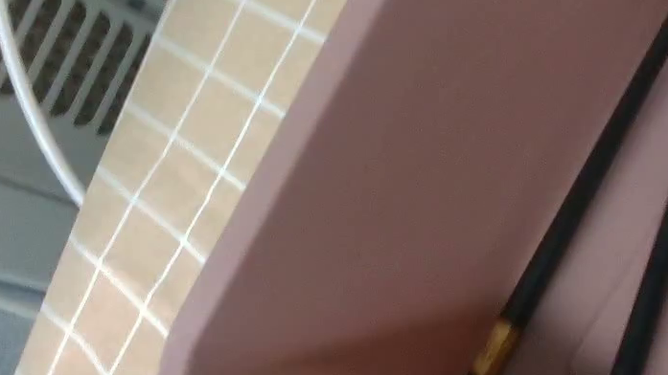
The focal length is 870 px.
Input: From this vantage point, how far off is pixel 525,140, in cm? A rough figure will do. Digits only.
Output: 28
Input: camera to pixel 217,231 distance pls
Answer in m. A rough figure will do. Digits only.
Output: 0.46
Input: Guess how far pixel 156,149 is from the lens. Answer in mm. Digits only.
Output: 541
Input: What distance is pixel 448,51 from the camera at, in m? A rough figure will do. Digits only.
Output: 0.25
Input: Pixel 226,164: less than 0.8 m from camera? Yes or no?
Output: Yes.
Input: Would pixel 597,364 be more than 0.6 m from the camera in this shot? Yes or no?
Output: No.
